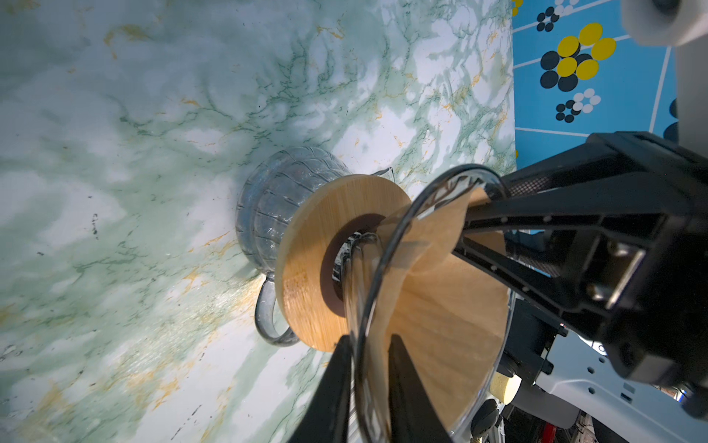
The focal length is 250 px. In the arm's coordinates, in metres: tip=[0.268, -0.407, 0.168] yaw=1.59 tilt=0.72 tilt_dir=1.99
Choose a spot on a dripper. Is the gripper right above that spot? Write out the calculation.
Dripper: at (306, 246)
Where the gripper would land: (312, 296)
Error right in the picture ≈ -0.002 m
Error up in the picture ≈ 0.026 m
Picture right, in the arm's axes = (cos(yaw), sin(yaw)) = (cos(1.59), sin(1.59)) = (-0.019, 1.000)
Picture up, in the arm's axes = (-sin(yaw), cos(yaw)) = (-1.000, -0.019)
Move = error right · picture right + error up · picture up = -0.002 · (-0.019, 1.000) + 0.026 · (-1.000, -0.019) = (-0.026, -0.002) m
Target = tip + move = (0.268, -0.407) + (-0.026, -0.002) = (0.242, -0.409) m
Length of the move = √((-0.026)² + (-0.002)²) = 0.026 m
Lined up (within 0.02 m)? 0.026 ≥ 0.02, so no
